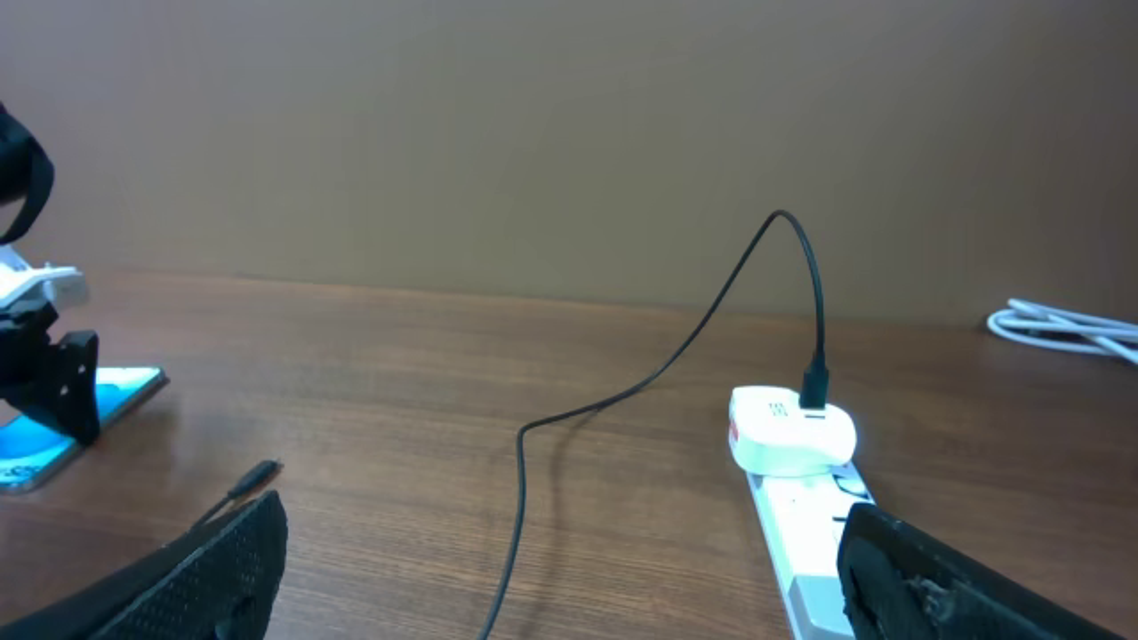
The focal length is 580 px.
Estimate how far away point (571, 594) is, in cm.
29.6
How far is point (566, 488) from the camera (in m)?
0.368
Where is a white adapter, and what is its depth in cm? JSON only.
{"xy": [792, 441], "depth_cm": 33.0}
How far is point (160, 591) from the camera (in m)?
0.066
